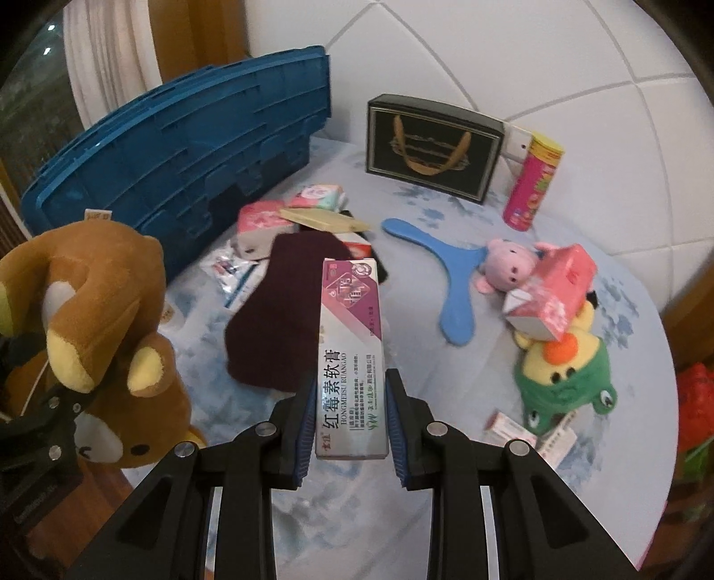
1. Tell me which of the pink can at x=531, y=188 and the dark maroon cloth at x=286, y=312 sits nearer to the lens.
The dark maroon cloth
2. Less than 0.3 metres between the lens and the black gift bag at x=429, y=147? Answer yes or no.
No
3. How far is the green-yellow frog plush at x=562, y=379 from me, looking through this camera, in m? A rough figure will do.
Approximately 0.23 metres
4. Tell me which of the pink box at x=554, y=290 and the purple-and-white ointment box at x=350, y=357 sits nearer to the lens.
The purple-and-white ointment box
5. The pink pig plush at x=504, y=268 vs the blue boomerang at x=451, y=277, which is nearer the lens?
The pink pig plush
